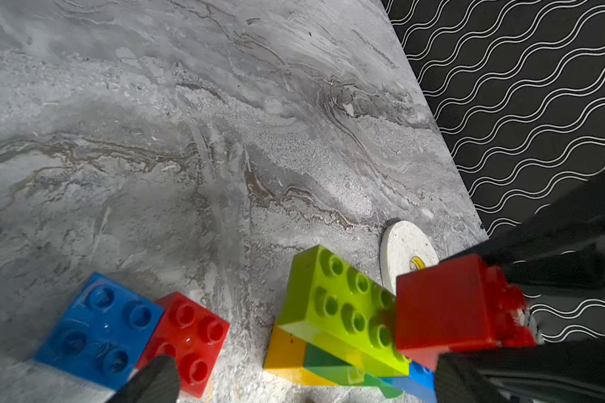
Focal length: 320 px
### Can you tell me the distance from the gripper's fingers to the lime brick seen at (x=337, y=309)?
The gap is 3.8 centimetres.

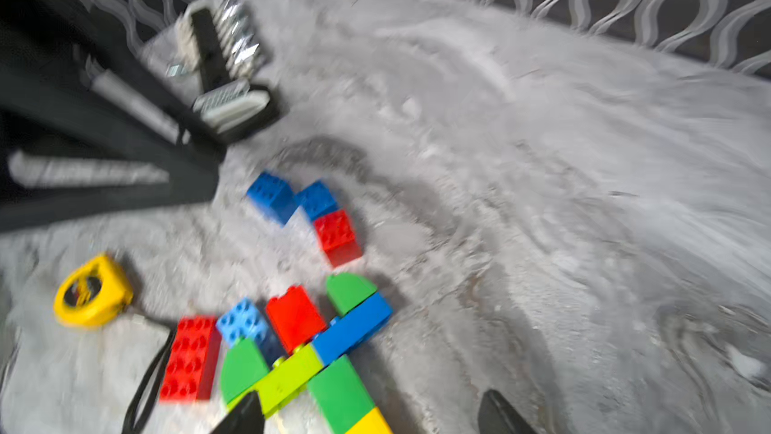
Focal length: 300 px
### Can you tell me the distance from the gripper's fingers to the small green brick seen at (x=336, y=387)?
The gap is 12.7 centimetres.

